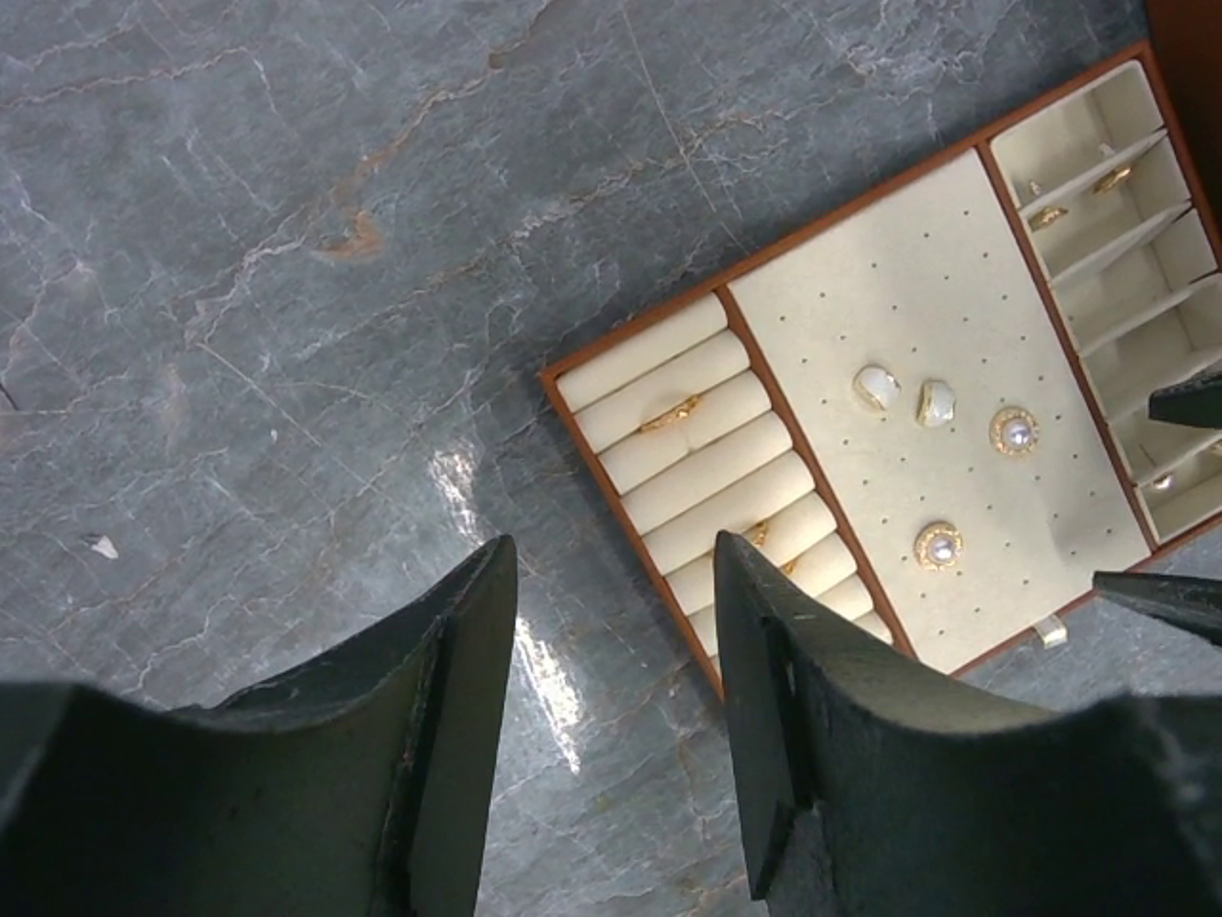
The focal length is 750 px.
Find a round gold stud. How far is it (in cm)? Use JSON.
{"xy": [940, 543], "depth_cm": 23.9}
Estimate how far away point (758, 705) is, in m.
0.101
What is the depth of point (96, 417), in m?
0.230
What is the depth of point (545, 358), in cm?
24.3
